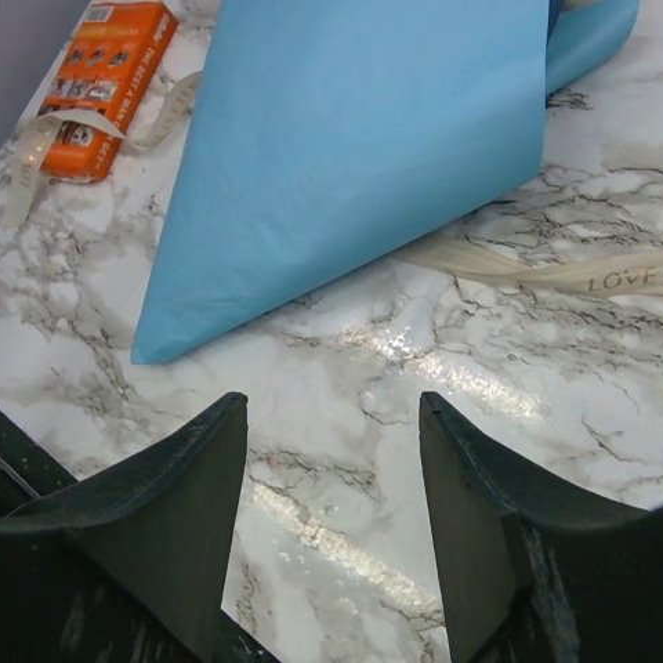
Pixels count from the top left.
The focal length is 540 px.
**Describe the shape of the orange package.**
A flat rectangular box shape

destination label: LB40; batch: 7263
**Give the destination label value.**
LB40

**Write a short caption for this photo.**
Blue wrap, ribbon and orange package on marble-patterned surface

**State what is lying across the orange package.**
A pale ribbon is lying across the orange package.

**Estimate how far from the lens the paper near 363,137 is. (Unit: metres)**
approx. 0.299 m

